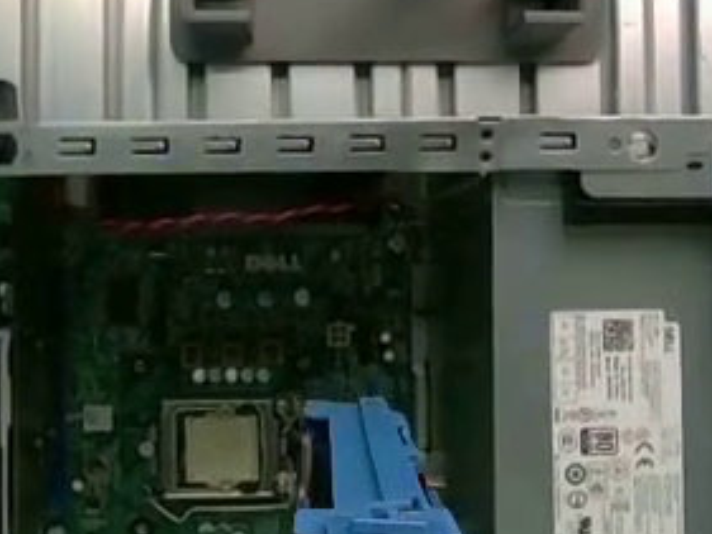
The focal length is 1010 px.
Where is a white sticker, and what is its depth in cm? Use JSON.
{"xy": [616, 358], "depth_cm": 32.3}
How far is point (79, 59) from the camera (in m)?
0.47
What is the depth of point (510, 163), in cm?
31.1
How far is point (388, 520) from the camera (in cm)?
16.1
